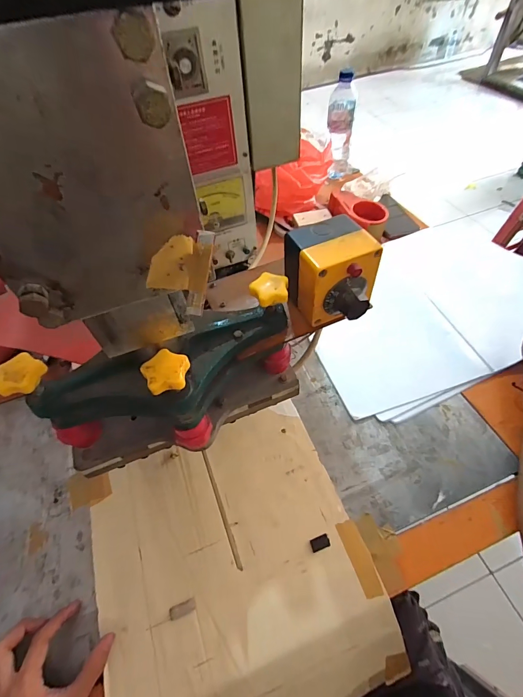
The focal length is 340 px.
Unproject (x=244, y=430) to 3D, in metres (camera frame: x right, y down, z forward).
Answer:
(-0.025, 0.119, 0.494)

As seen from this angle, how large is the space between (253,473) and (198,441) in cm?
15.1

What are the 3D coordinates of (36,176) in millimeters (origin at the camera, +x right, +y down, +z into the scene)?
(-103, -79, 157)

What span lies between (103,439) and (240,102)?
42.5cm

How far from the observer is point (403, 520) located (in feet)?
1.372

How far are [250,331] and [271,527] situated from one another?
0.254m

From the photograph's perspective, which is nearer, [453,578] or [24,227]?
[24,227]

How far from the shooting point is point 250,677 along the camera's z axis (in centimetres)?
34.7

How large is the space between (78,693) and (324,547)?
27.8cm

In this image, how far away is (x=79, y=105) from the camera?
14.5 centimetres

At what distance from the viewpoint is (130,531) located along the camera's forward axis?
42.8cm

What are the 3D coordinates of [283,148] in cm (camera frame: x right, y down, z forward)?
(3.1, -28.0, 47.9)

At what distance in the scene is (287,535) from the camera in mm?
417

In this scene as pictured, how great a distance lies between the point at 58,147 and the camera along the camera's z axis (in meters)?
0.152

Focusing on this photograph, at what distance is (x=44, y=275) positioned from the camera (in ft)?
0.635

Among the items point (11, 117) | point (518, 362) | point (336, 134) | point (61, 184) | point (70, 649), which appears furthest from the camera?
point (336, 134)

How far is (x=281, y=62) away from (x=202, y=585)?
0.613 m

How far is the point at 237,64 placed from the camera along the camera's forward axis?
15.30 inches

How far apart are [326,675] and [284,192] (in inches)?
30.46

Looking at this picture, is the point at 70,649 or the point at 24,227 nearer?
the point at 24,227

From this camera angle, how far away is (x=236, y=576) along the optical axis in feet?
1.301

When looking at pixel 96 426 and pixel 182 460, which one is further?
pixel 182 460

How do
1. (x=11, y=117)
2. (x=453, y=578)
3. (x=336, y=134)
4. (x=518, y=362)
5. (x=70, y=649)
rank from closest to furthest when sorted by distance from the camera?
(x=11, y=117), (x=70, y=649), (x=518, y=362), (x=336, y=134), (x=453, y=578)
